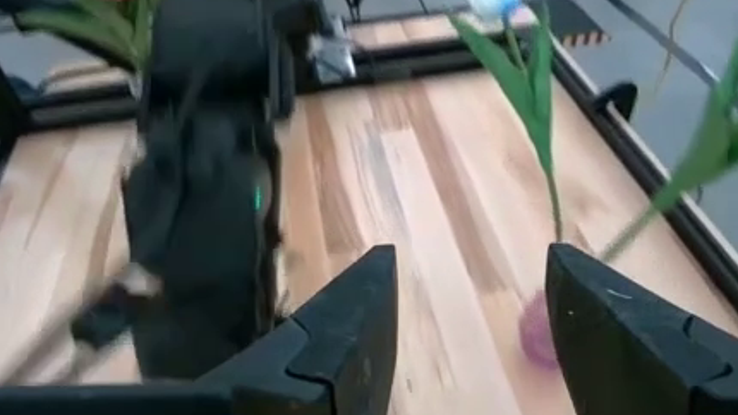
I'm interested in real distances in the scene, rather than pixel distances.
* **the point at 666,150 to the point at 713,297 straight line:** 175 cm.
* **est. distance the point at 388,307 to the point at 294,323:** 2 cm.
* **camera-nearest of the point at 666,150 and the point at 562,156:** The point at 562,156.
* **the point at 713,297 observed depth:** 50 cm.
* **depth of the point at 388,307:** 9 cm.
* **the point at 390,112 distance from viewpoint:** 75 cm.
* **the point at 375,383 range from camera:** 8 cm.
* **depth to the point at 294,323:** 7 cm.
